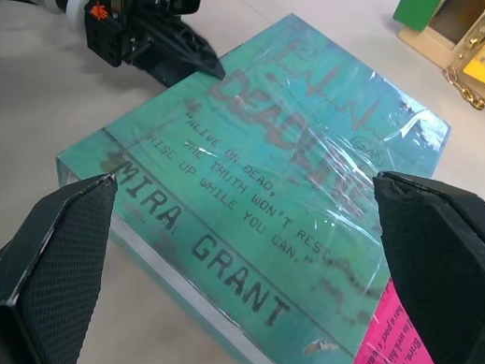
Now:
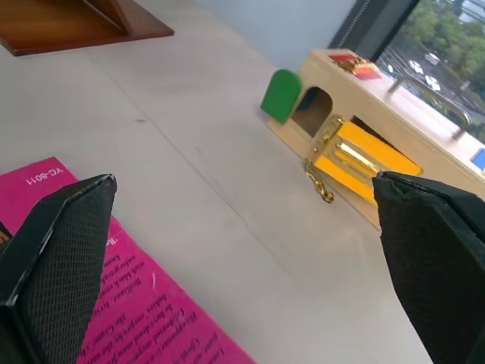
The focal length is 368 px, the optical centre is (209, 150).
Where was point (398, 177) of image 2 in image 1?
on the gripper
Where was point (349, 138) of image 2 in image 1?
out of view
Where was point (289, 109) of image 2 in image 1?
[429, 15]
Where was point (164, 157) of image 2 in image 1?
hidden
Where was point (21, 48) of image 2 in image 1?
out of view
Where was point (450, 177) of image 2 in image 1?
out of view
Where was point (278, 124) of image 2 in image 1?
[412, 34]
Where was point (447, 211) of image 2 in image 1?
on the gripper
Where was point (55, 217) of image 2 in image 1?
on the gripper
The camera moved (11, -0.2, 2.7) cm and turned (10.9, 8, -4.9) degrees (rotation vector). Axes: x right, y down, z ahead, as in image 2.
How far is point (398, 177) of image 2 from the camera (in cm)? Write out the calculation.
Same point in image 1: it moves with the camera, so can't triangulate
Depth by eye ≈ 9.2 cm
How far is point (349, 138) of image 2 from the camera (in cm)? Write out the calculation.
Same point in image 1: out of view, so can't triangulate
Depth by eye ≈ 40.2 cm
